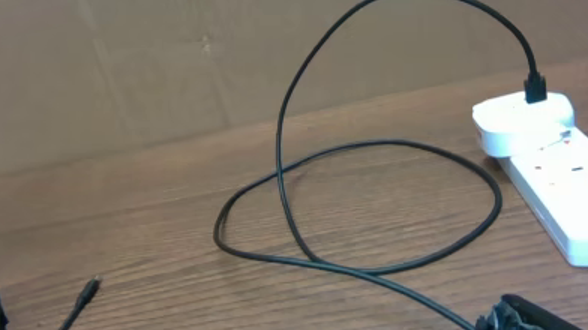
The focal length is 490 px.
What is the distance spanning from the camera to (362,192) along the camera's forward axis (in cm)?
44.9

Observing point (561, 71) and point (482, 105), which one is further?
point (561, 71)

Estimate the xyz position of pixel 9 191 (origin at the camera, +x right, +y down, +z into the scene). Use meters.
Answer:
(-0.403, 0.038, 0.661)

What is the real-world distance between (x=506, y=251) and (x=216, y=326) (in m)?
0.208

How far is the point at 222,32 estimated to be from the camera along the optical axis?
23.43 inches

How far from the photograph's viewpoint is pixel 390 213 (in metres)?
0.413

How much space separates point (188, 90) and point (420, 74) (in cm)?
29.7

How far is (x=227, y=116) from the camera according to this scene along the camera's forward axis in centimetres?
64.9

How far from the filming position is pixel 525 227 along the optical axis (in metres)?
0.363

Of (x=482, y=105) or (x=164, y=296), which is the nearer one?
(x=164, y=296)

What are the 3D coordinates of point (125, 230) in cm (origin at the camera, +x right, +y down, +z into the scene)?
(-17.4, 6.7, 49.5)

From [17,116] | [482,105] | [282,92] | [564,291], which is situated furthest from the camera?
[17,116]

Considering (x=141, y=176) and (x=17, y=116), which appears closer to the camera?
(x=141, y=176)

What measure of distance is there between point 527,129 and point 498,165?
5.7 centimetres

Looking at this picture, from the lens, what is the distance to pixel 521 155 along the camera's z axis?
393 millimetres

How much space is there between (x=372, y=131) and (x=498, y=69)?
0.596 feet

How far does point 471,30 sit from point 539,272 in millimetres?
340

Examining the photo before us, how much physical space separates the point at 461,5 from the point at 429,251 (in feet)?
1.076

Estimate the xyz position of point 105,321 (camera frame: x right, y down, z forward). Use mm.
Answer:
(-150, 125, 382)

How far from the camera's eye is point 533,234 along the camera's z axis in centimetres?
35.6

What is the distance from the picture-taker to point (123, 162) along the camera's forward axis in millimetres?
648

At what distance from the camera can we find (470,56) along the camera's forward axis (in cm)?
59.0

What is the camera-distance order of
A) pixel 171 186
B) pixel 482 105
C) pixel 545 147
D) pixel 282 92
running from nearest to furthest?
pixel 545 147, pixel 482 105, pixel 171 186, pixel 282 92
